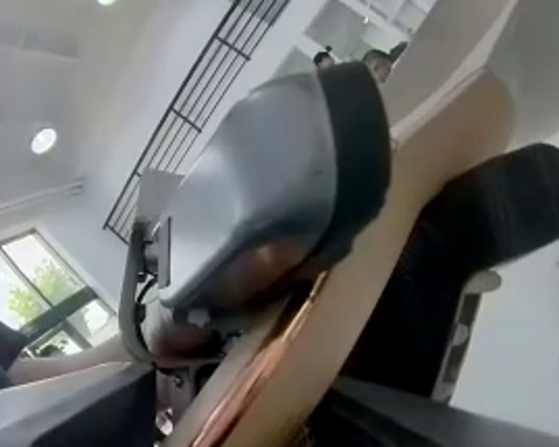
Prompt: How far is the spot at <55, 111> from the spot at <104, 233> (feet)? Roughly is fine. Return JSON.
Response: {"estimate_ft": 9}

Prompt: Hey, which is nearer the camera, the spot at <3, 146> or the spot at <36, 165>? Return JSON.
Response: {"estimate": "spot at <3, 146>"}

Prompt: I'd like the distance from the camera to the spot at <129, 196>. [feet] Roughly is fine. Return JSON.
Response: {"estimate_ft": 19}

